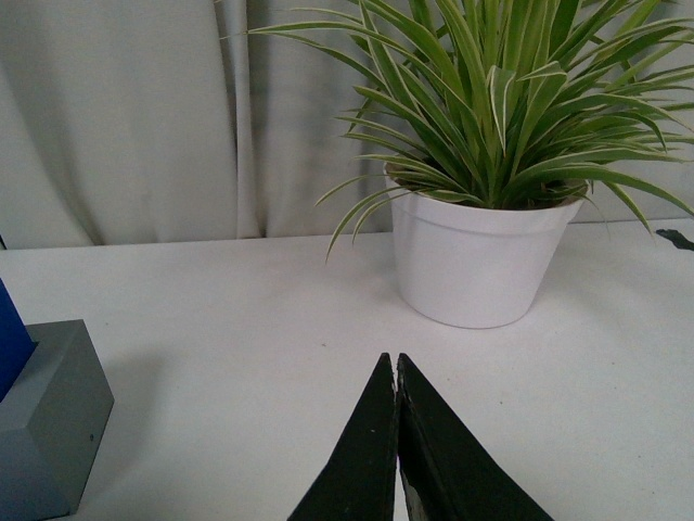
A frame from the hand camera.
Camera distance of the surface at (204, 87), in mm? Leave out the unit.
447

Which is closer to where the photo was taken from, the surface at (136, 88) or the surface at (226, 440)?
surface at (226, 440)

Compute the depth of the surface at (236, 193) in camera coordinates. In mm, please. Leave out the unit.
530

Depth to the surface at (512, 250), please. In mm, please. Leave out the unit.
352

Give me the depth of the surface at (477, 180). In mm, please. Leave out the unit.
389

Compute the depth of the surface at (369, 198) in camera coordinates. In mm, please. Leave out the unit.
343

